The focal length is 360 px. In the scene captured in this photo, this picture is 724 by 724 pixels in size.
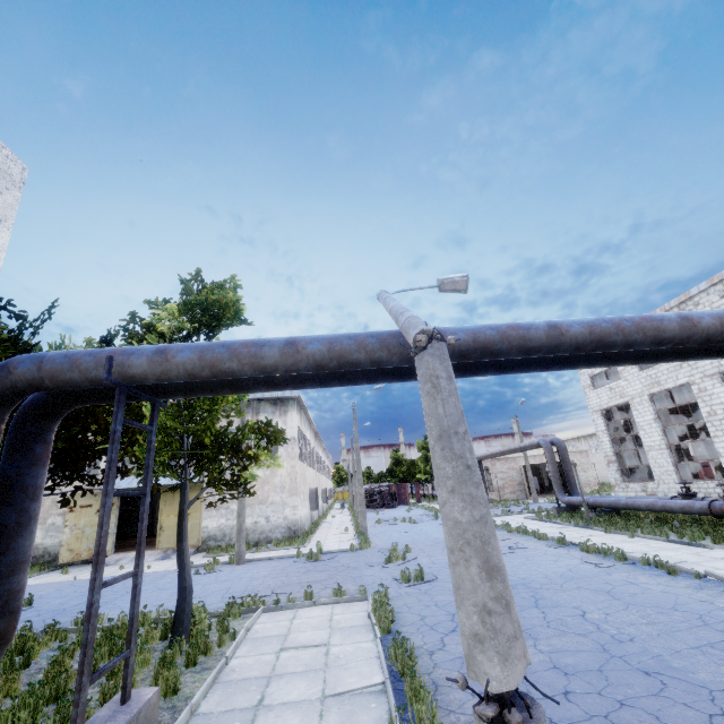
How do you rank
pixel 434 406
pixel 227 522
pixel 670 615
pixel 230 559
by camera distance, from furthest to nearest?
1. pixel 227 522
2. pixel 230 559
3. pixel 670 615
4. pixel 434 406

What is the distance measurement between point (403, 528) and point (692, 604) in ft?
65.2

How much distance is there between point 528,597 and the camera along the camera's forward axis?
9391mm

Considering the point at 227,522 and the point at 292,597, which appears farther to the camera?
the point at 227,522

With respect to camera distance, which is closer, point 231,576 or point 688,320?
point 688,320

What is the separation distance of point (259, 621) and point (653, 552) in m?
13.4

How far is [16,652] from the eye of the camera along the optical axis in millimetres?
8625

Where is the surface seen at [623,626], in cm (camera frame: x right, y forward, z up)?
(525, 725, -529)

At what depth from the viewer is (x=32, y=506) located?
557 centimetres

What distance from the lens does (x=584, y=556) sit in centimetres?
1288

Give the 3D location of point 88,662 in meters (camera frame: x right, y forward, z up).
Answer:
(-3.22, 4.27, -3.54)

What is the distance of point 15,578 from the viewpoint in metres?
5.22

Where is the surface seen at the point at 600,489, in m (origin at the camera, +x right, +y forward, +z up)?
(29.40, 44.69, -15.71)

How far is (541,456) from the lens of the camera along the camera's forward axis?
44.8 m

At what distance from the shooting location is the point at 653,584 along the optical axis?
31.3ft

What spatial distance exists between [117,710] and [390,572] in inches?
402

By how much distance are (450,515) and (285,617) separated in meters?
8.86

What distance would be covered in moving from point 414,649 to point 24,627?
1021 cm

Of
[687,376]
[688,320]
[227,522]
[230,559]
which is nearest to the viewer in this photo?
[688,320]

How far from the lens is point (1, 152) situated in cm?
498

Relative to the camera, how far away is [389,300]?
663 cm

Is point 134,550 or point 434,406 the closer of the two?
point 434,406

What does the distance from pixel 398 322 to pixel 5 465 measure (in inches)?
251
